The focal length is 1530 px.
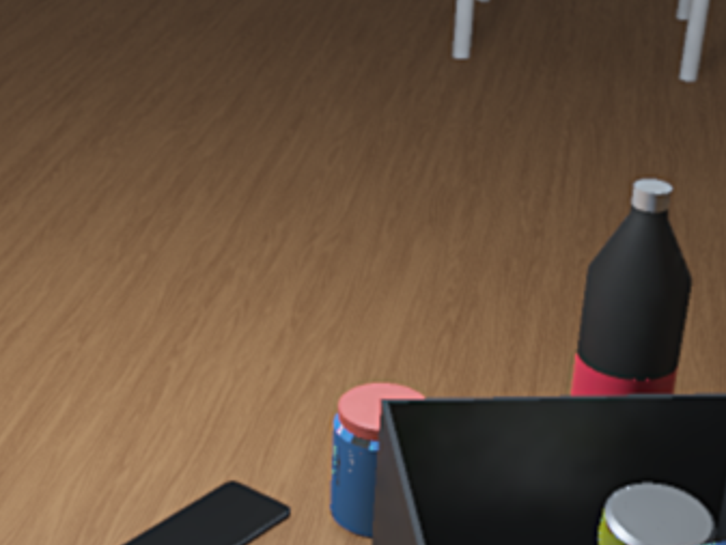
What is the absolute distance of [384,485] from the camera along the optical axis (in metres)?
1.177

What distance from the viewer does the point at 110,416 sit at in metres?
1.484

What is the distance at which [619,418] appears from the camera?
122.5cm

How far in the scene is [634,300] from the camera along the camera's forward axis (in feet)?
4.087

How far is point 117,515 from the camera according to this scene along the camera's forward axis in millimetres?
1330

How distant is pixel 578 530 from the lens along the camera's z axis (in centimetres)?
126.8

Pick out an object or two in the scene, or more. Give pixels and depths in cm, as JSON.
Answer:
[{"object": "phone", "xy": [201, 535], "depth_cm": 129.5}, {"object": "can", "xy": [653, 522], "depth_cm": 114.1}]
